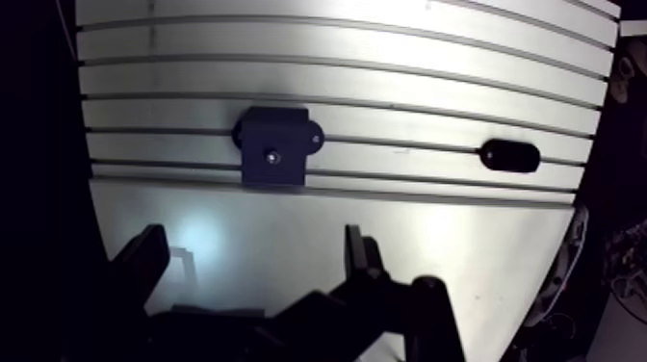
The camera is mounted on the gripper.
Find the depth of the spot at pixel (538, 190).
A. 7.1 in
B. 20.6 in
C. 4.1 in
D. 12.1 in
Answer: B.
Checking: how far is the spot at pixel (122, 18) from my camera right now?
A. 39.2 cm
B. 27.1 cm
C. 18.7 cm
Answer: A.
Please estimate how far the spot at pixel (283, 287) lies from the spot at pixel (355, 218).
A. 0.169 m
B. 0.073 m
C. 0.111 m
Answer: A.
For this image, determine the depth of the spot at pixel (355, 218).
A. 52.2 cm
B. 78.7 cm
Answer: A.
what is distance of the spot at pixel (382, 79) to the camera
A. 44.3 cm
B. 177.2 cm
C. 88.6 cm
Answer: A.
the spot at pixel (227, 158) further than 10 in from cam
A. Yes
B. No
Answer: A.
